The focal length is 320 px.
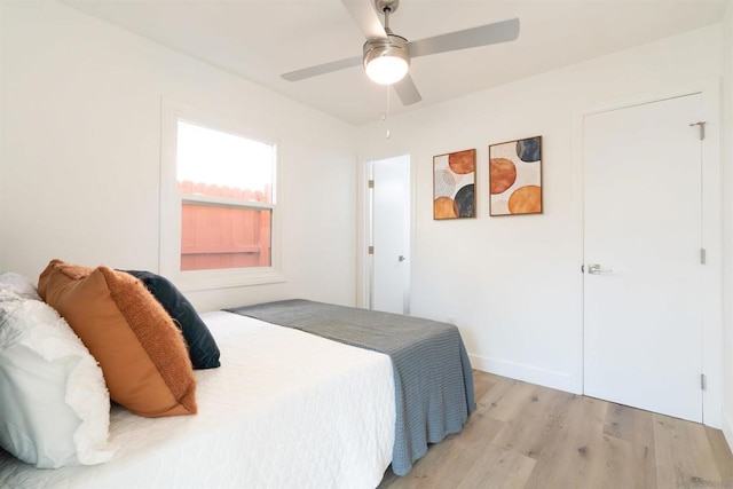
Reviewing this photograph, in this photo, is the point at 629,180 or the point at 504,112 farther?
the point at 504,112

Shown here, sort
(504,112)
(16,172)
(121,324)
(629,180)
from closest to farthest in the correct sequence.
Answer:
(121,324) < (16,172) < (629,180) < (504,112)

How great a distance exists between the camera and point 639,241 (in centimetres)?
229

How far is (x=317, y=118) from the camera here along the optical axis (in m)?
3.49

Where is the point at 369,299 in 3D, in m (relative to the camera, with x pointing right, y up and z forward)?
(0.03, -0.67, 3.94)

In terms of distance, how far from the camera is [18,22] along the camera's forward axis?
5.94 feet

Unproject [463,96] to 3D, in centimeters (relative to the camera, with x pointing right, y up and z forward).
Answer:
(92, 141, 309)

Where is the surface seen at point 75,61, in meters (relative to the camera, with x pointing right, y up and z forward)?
(-1.80, 1.13, 2.00)

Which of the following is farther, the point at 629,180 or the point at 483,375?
the point at 483,375

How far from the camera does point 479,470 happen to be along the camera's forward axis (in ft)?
5.44

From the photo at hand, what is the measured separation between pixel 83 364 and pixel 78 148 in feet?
6.04

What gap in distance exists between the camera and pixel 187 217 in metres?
2.57

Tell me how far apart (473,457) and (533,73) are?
285 centimetres

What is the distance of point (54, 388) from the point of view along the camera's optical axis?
76cm

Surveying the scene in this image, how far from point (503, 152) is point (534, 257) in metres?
0.94

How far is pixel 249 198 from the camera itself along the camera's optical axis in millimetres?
2971

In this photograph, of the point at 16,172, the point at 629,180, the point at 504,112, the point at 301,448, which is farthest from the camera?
the point at 504,112

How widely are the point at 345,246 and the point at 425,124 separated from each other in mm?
1599

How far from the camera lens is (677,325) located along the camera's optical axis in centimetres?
216

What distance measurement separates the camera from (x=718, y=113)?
2.03 metres

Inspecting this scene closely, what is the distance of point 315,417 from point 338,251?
8.31 ft

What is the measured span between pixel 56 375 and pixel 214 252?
2067 millimetres
